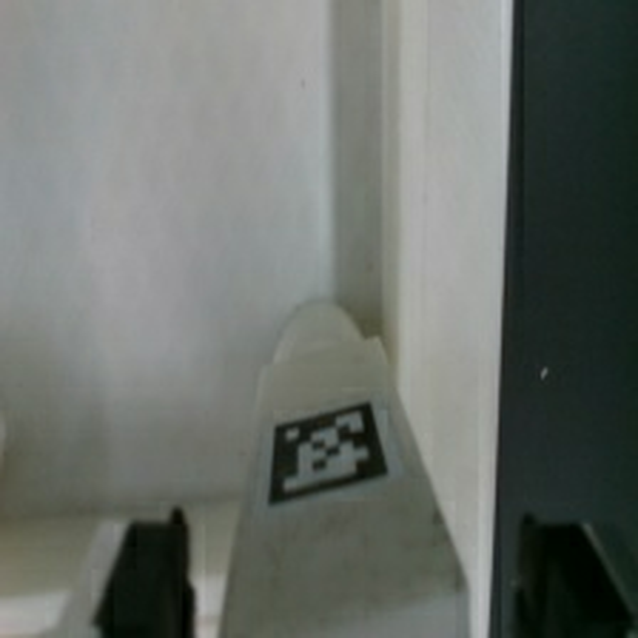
Point (155, 346) vs point (294, 445), which is nearer the lens? Tell me briefly. Looks like point (294, 445).
Range to point (573, 371)? Give it in m. Tell me briefly. Around 0.149 meters.
Compute the depth of point (548, 32) in camera coordinates. Give it in m. Tell me briefly. Approximately 0.135 meters.
So how far is point (254, 52) from point (573, 371)? Give it in m. Tell me briefly. Around 0.117 meters, point to point.
How far is point (414, 408) away from point (294, 445)? Give it in m. Tell me briefly. ~0.042 meters
Point (254, 52) — depth? Give it in m. Tell me briefly. Depth: 0.130 meters.
For this image, determine the depth of point (414, 408). Give it in m. Tell me briefly. Maybe 0.118 meters.
How far back from the lens is point (266, 257)? Give it in m. Answer in a sentence. The camera is 0.138 meters from point (266, 257).
